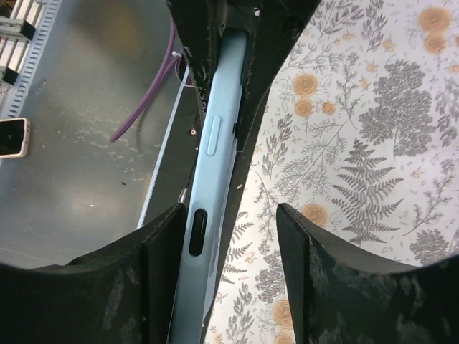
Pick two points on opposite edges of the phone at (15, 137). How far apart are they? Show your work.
Actual span ≈ 8.1 cm
Edge pixels: (15, 118), (15, 157)
Apparent span = 157 − 118 = 39 px
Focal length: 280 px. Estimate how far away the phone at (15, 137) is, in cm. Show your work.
Distance from the camera = focal length × actual span / apparent span = 280 × 8.1 / 39 = 58.2 cm
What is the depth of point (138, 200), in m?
0.485
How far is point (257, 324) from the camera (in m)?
0.413
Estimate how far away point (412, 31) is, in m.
0.440
